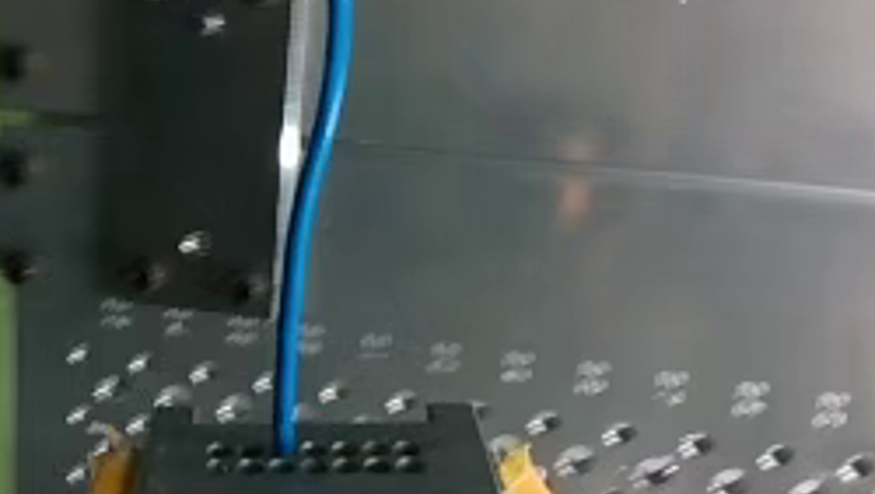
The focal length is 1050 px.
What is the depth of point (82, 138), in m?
0.303
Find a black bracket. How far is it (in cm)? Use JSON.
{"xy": [194, 103], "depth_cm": 28.9}
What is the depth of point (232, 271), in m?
0.298
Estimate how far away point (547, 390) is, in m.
0.291
